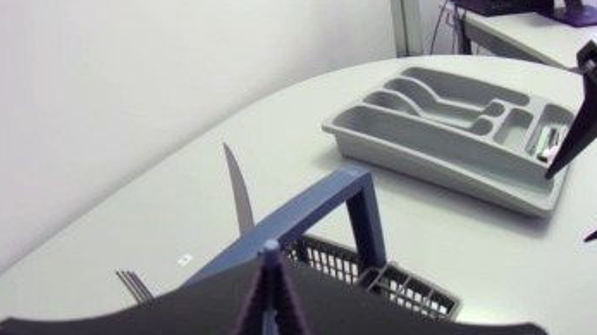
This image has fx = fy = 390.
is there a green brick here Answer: no
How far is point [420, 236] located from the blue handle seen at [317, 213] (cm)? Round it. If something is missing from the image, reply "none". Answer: It's about 30 cm.
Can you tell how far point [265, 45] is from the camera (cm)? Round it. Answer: It's about 90 cm away.
